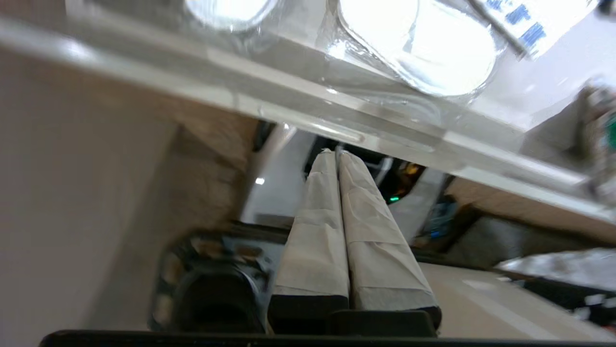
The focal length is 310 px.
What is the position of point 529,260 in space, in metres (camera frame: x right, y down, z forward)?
(0.810, 0.290, 1.135)

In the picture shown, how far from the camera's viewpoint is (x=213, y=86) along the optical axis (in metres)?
0.299

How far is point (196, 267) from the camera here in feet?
1.109

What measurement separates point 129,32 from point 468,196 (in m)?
1.275

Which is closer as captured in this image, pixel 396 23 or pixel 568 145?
pixel 396 23

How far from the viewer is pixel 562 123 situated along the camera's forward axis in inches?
24.22

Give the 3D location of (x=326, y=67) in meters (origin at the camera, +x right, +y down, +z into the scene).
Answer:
(0.027, -0.165, 0.460)

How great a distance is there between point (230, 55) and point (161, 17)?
89 mm

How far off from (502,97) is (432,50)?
21.1 centimetres

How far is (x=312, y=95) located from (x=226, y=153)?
2.198 ft

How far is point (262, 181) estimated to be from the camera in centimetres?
76.6

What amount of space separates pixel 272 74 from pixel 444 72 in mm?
291

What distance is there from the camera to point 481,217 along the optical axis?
1.231 meters

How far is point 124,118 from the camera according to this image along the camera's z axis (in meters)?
0.860

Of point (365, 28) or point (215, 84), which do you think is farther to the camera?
point (365, 28)

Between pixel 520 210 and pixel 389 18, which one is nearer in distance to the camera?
pixel 389 18

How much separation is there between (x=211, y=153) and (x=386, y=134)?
726 mm

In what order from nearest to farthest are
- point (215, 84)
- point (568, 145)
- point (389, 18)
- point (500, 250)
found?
point (215, 84), point (389, 18), point (568, 145), point (500, 250)

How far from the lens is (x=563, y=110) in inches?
23.60

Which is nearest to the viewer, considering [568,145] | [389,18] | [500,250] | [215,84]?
[215,84]

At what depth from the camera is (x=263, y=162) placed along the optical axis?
0.748 meters

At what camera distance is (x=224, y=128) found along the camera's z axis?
95.4cm

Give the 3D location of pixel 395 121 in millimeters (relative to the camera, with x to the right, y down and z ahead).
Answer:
(111, -75, 398)
